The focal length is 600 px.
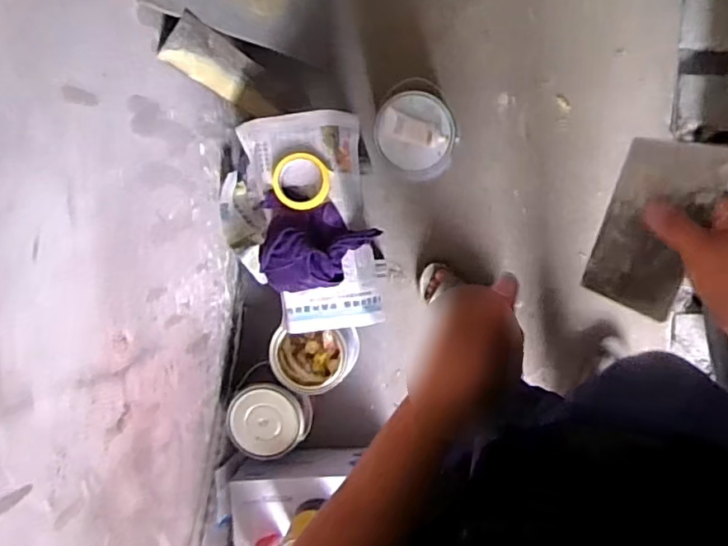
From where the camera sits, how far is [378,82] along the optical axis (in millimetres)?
1283

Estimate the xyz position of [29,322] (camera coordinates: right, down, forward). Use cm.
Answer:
(-36.6, 5.4, 68.6)

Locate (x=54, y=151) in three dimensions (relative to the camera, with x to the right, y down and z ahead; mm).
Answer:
(-360, -142, 726)

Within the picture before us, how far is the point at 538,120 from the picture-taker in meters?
1.259

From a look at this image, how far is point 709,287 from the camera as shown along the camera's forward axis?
39.4cm

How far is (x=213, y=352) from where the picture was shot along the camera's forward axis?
47.44 inches

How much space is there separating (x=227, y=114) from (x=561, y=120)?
694mm

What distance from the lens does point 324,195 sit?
105.4 centimetres

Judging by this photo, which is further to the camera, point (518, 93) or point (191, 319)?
point (518, 93)

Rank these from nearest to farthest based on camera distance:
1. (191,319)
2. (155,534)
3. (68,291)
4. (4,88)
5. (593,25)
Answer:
(4,88), (68,291), (155,534), (191,319), (593,25)

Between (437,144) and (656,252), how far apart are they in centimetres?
71.9

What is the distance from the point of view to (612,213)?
45.4 centimetres

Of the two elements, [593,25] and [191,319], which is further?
[593,25]

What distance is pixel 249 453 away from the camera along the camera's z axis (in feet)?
3.990

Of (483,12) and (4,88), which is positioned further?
(483,12)

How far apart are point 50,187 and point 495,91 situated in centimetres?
89.4

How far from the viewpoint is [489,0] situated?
1.226m

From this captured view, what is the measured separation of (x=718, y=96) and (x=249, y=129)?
988mm

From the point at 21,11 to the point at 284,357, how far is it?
2.518 ft

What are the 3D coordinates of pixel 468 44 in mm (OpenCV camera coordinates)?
(223, -485, 1250)

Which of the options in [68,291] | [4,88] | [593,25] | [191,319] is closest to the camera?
[4,88]

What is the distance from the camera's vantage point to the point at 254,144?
42.45 inches

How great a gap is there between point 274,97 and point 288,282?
1.248 feet
